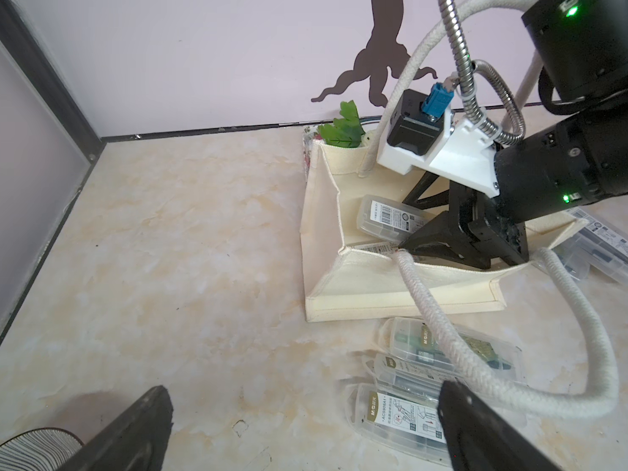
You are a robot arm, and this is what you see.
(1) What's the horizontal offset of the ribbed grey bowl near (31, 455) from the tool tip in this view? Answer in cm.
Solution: left by 21.8
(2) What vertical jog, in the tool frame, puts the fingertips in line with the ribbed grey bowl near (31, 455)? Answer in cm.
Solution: down by 15.8
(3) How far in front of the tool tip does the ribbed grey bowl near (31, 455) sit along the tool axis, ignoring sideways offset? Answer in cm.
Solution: 7.0
